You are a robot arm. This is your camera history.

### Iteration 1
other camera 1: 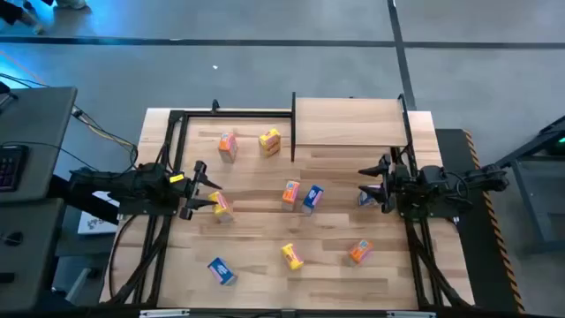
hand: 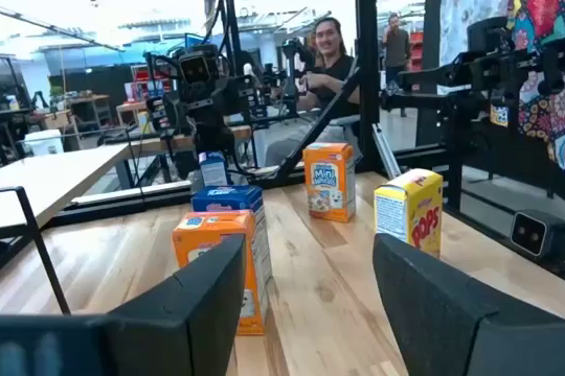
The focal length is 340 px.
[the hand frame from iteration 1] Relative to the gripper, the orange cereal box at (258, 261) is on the left.
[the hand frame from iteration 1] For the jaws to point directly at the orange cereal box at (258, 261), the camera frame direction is down.

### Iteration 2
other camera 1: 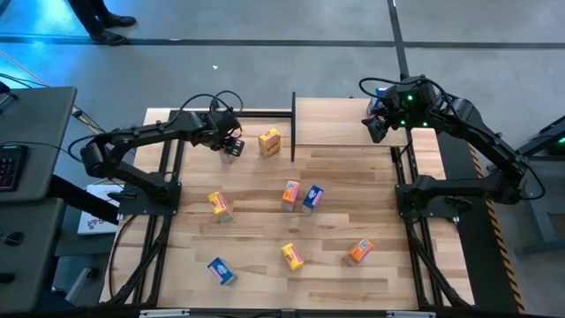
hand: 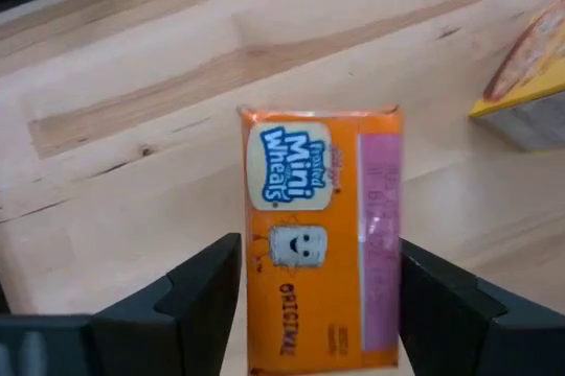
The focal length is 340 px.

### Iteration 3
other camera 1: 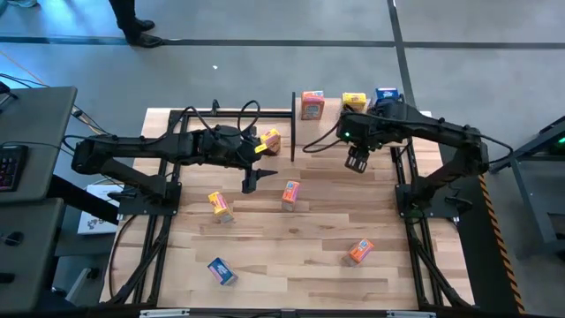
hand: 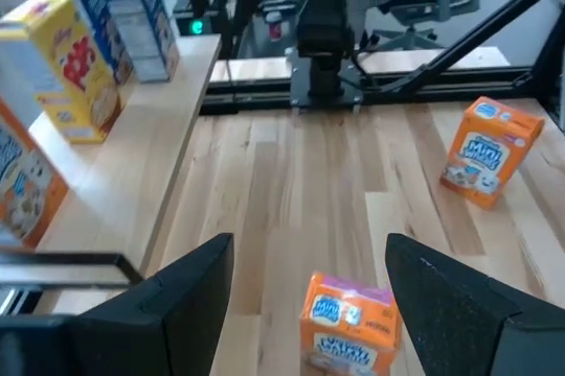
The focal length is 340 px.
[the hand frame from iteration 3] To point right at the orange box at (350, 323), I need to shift 0.037m right and 0.117m down.
